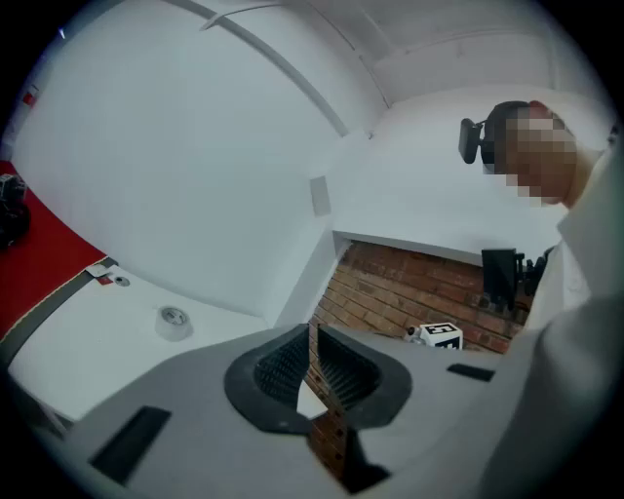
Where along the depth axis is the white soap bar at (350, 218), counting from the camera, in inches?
This photo doesn't show any white soap bar.

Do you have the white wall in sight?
yep

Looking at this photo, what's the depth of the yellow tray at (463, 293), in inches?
This image doesn't seem to have a yellow tray in it.

